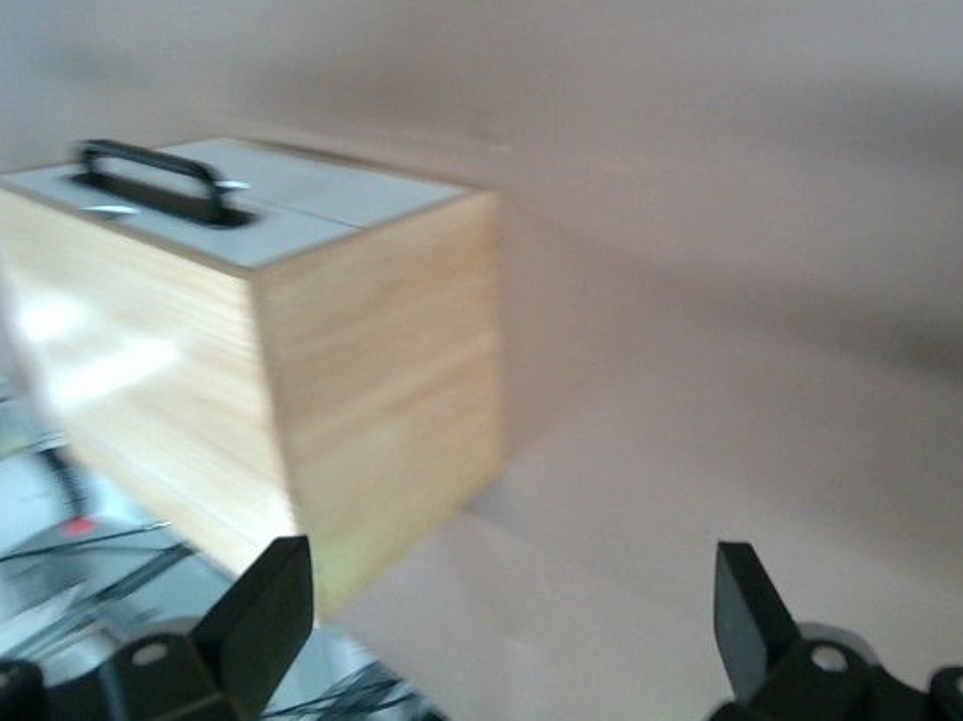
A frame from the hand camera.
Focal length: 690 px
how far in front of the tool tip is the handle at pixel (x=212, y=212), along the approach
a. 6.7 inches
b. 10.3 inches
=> b
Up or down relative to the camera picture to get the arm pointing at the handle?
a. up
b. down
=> a
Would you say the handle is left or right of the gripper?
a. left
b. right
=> a
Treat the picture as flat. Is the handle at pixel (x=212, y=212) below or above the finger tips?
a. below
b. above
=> b
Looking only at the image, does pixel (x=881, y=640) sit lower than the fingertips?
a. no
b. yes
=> b
